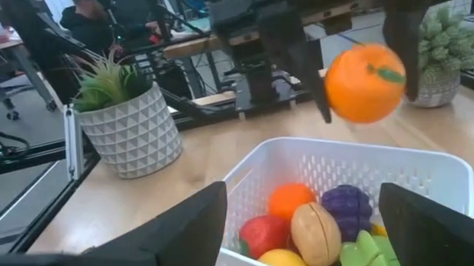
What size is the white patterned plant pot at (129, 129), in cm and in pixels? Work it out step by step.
True size ≈ 12.4 cm
Edge pixels: (97, 150), (171, 119)
Apparent size = √((171 − 97)² + (150 − 119)²) = 80 px
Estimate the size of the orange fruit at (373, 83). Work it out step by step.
True size ≈ 5.0 cm
Edge pixels: (324, 83), (404, 83)
Apparent size = 404 − 324 = 80 px
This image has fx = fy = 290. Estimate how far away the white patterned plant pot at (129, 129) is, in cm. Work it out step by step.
Depth = focal length × true size ÷ apparent size = 290 × 12.4 ÷ 80 = 45.0 cm
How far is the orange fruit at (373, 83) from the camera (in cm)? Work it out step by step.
Depth = focal length × true size ÷ apparent size = 290 × 5.0 ÷ 80 = 18.1 cm
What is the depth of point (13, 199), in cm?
240.9
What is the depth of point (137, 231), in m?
0.064
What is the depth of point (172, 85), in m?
2.004
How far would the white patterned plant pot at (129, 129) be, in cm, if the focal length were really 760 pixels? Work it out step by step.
Depth = focal length × true size ÷ apparent size = 760 × 12.4 ÷ 80 = 117.8 cm
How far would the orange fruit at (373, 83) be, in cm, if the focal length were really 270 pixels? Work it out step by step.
Depth = focal length × true size ÷ apparent size = 270 × 5.0 ÷ 80 = 16.9 cm
